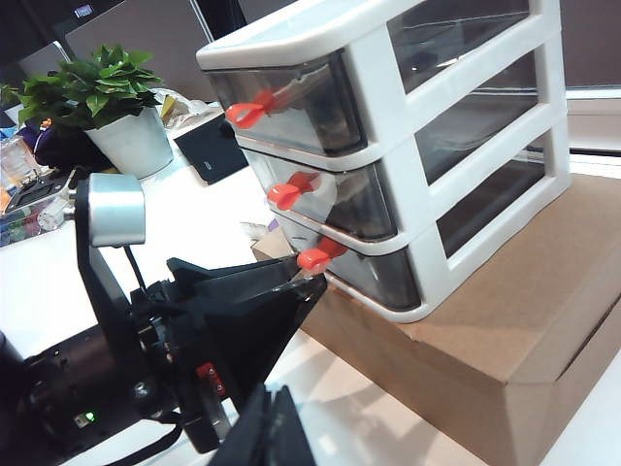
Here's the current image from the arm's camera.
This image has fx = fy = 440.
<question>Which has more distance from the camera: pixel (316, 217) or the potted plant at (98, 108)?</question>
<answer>the potted plant at (98, 108)</answer>
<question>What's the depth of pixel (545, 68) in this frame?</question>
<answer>~24.3 centimeters</answer>
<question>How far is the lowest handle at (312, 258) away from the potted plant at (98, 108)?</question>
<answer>~74.6 centimeters</answer>
